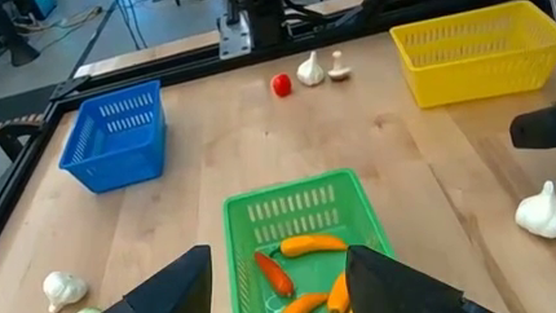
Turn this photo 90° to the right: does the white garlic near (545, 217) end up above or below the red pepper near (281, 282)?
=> below
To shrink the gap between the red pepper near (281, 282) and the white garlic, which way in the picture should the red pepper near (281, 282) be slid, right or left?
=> right
